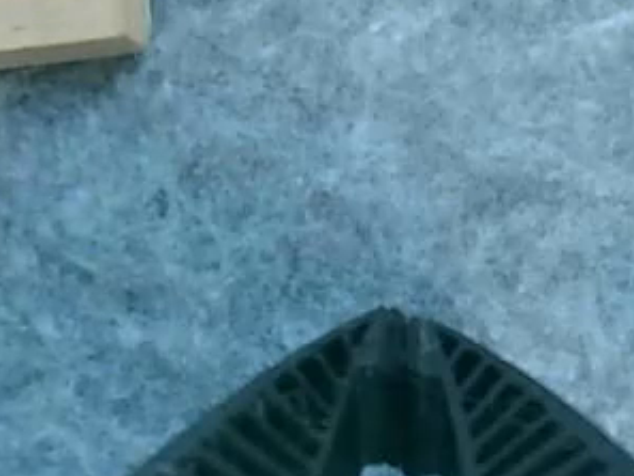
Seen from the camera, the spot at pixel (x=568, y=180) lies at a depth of 13.4cm.
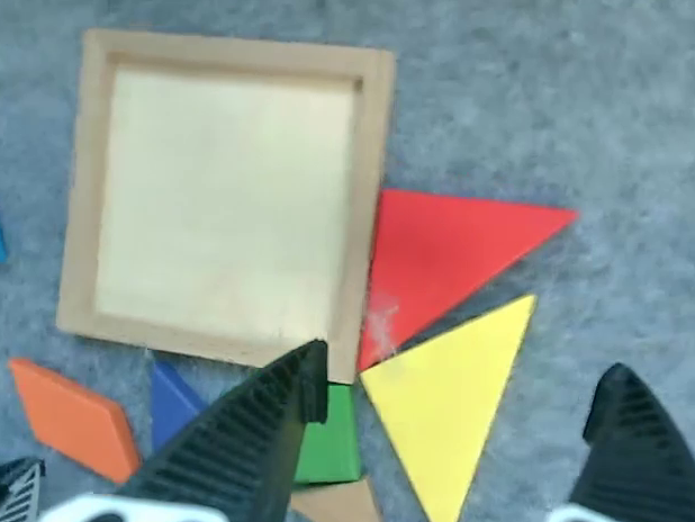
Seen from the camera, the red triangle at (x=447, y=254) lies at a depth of 17.8cm.
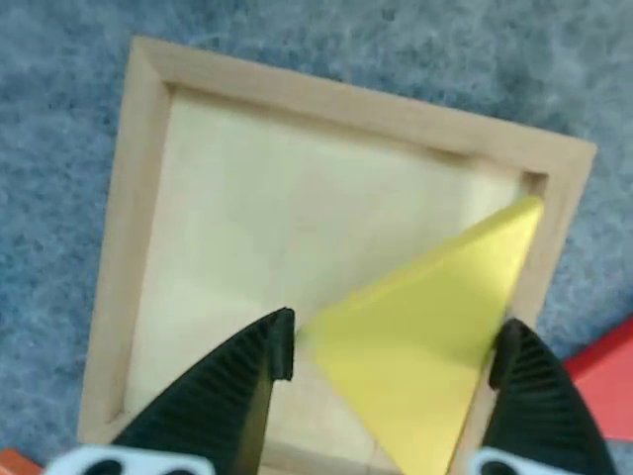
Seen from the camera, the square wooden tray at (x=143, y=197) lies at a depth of 12.6cm.
